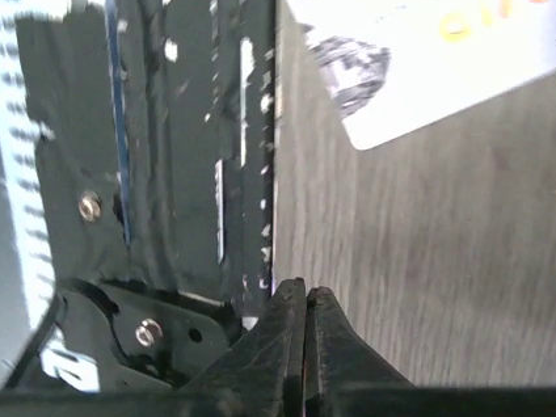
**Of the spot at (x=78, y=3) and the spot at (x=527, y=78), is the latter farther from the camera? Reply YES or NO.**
NO

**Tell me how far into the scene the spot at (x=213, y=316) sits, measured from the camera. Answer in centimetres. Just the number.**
21.4

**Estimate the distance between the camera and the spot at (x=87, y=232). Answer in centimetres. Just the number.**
23.3

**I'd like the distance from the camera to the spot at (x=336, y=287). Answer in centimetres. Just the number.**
19.2

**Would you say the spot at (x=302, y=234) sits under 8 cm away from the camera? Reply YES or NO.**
NO

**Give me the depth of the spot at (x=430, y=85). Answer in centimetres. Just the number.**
15.5

